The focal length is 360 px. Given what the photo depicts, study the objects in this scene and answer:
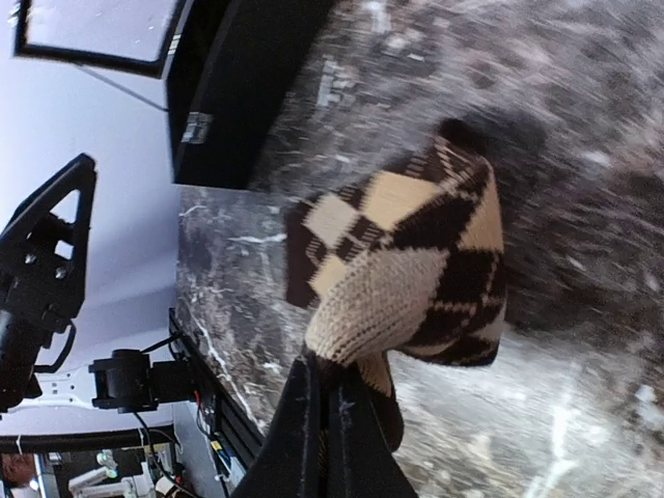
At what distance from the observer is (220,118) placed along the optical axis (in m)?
0.281

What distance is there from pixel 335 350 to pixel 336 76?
0.218 m

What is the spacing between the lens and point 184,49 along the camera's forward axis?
41.0cm

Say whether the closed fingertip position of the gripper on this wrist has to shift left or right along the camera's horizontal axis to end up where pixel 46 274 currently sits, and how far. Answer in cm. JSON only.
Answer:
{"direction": "left", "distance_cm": 15.9}

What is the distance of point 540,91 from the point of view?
119 millimetres

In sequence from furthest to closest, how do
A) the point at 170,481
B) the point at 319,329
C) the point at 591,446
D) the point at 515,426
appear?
the point at 170,481
the point at 515,426
the point at 591,446
the point at 319,329

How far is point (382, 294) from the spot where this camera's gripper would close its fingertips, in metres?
0.024

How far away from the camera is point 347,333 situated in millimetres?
71

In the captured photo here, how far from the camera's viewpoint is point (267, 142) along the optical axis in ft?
1.041

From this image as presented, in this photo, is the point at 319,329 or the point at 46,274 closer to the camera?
the point at 319,329

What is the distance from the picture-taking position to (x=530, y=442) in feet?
0.383

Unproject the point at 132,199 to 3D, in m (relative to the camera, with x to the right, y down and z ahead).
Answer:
(-0.345, -0.092, 0.582)

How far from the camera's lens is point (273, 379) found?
296 mm

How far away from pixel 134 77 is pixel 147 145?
0.441 feet

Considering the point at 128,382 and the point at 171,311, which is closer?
the point at 128,382

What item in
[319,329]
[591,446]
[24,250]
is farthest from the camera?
[24,250]

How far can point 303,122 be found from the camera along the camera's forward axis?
10.49 inches

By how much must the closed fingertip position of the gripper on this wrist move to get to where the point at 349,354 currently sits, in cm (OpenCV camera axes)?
(0.4, -0.8, -1.0)

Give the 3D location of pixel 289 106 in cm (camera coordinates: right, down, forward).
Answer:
(-2.7, -12.2, 28.6)

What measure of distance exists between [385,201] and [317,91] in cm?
12.4

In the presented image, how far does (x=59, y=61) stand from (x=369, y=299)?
0.556m

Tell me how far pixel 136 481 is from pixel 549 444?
54.93 inches

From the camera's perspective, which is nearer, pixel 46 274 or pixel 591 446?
pixel 591 446

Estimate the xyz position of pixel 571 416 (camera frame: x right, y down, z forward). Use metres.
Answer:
(0.097, 0.065, 0.105)

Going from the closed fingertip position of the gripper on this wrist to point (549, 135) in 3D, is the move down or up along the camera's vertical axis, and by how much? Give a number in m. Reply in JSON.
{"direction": "up", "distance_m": 0.076}

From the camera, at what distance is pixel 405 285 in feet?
0.255

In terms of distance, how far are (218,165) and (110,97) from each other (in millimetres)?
398
